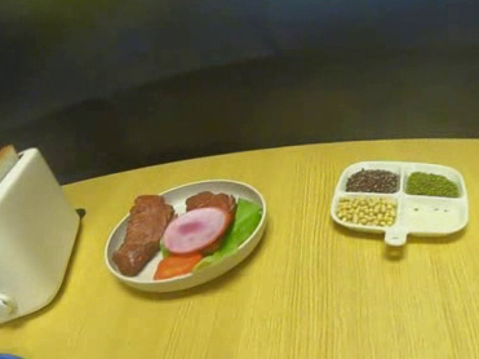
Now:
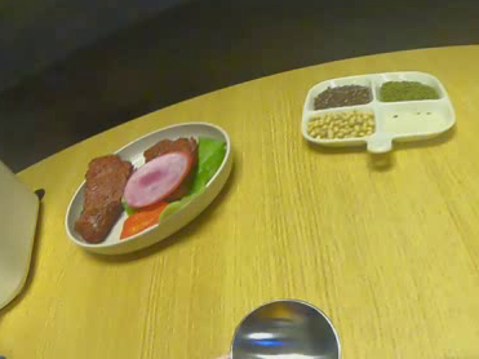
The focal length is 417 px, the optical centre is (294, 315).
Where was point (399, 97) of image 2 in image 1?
[423, 191]
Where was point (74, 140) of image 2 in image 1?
[122, 167]
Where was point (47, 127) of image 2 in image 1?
[100, 150]
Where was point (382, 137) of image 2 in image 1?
[400, 230]
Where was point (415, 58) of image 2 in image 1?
[446, 149]
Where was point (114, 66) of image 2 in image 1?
[175, 107]
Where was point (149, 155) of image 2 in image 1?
[191, 204]
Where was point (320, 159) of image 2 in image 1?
[342, 240]
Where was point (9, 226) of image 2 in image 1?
[51, 240]
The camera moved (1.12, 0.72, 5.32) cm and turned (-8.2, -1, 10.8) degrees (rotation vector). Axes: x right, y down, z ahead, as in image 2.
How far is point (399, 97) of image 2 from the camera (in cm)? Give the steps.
Match in image 1: (423, 191)
Lens distortion: too large to triangulate
Estimated depth ≈ 41.3 cm
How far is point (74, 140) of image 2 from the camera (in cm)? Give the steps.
Match in image 1: (122, 167)
Lens distortion: too large to triangulate
Estimated depth ≈ 61.7 cm
